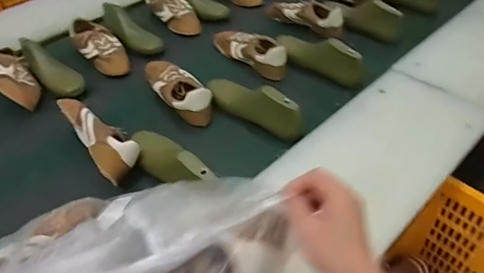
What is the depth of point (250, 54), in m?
1.016
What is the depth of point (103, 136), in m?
0.748
